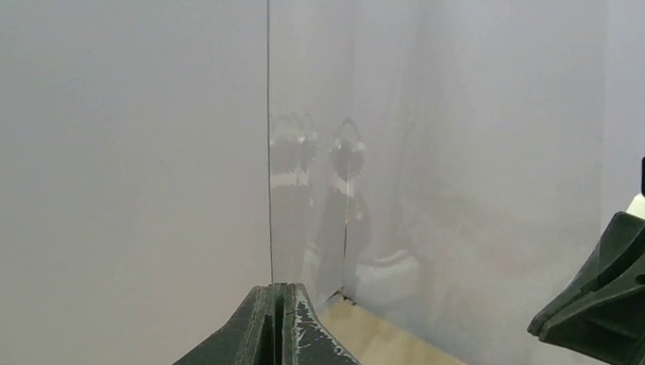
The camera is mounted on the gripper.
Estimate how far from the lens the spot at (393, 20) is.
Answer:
85.4cm
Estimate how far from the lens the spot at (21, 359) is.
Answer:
57.0cm
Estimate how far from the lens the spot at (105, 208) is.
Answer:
61.2cm
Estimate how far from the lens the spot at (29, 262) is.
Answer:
55.2cm
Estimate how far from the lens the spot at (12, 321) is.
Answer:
55.0cm
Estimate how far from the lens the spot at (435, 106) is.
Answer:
84.2cm
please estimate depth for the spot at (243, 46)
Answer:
72.7cm
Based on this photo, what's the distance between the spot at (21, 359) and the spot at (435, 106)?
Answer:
75.6cm
